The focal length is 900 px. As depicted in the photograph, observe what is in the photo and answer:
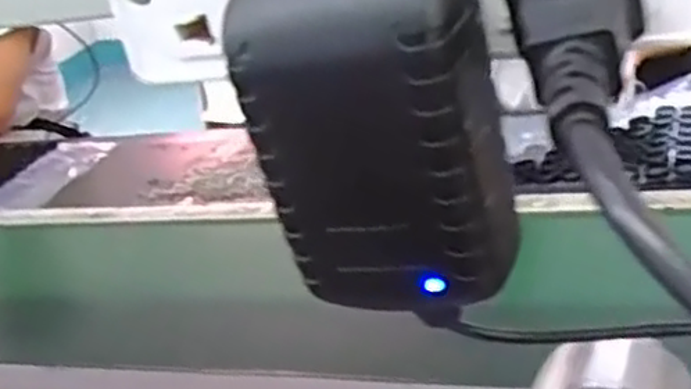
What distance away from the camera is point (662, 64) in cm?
183.2

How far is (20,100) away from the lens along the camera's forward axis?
1.711 meters

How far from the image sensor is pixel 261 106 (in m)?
0.187

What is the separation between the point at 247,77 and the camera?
0.605 ft

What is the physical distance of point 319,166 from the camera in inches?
7.57

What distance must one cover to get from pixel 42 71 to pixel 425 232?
1.711 m

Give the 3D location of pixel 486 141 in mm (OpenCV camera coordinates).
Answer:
(29, -11, 184)

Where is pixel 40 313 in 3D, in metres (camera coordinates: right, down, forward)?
(-0.513, 0.199, 1.576)

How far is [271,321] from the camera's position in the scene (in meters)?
0.914

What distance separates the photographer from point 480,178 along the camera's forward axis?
184 millimetres

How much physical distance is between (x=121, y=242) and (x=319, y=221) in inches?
56.18

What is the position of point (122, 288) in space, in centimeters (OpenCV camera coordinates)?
(-39.0, 16.4, 163.3)

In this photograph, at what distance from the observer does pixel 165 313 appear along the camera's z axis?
1696mm

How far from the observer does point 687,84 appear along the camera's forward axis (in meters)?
1.218
